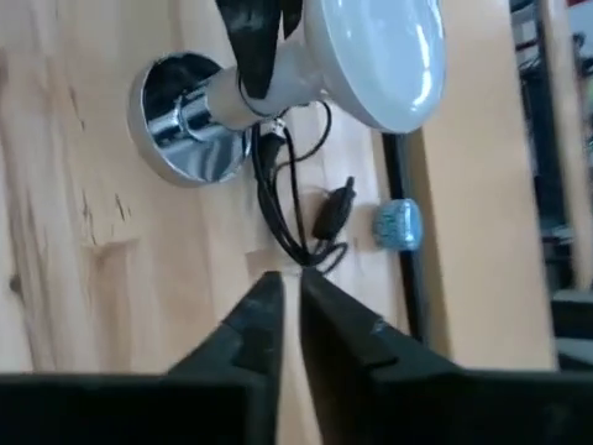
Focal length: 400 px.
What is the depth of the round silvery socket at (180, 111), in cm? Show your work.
Physical size ≈ 9.2 cm
Endpoints: (156, 60), (214, 182)
Apparent size = √((214 − 156)² + (182 − 60)²) = 135 px
Distance from the camera = focal length × physical size / apparent size = 400 × 9.2 / 135 = 27.3 cm
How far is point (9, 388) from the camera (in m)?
0.035
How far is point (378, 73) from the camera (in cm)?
18.6
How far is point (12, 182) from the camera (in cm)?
21.5
